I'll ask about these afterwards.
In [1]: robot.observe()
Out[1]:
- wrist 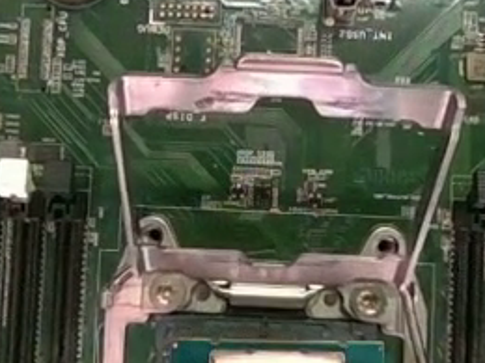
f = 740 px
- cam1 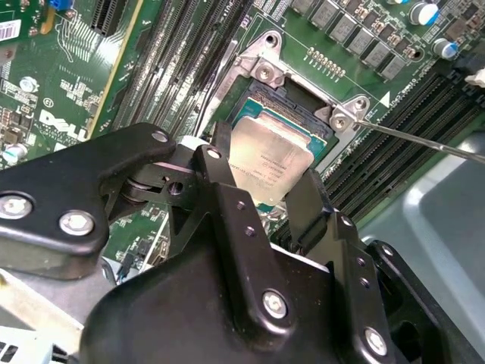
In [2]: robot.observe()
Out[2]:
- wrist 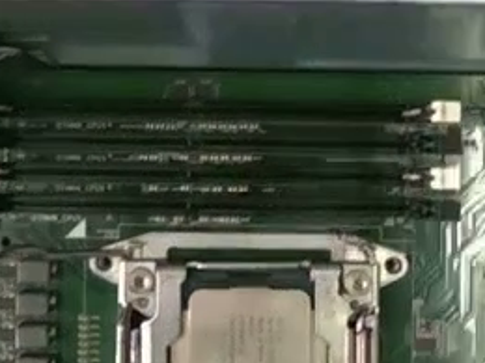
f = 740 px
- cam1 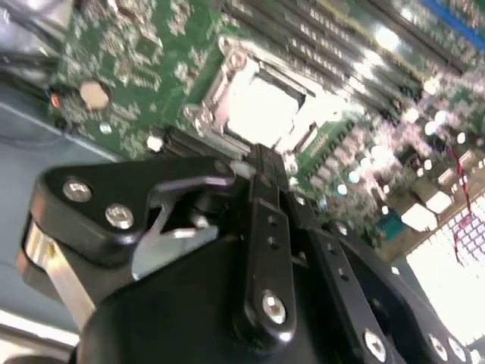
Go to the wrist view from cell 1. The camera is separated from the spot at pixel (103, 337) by 175 mm.
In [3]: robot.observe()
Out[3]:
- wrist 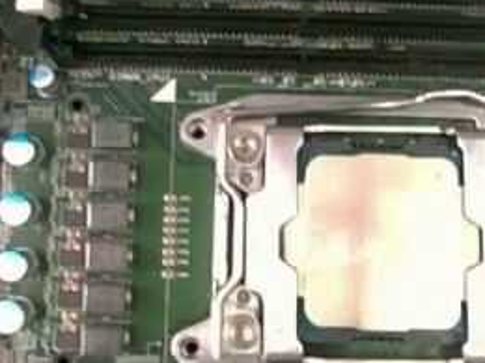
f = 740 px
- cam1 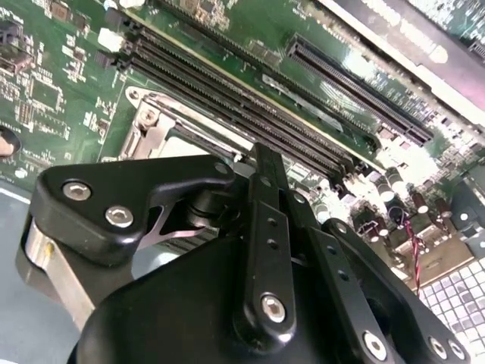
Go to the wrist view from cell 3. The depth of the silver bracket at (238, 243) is 187 mm.
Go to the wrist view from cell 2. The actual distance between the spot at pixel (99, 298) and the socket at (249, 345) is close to 50 mm.
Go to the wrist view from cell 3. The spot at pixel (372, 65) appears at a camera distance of 195 mm.
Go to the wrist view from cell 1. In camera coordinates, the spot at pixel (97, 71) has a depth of 179 mm.
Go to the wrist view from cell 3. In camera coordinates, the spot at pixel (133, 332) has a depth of 189 mm.
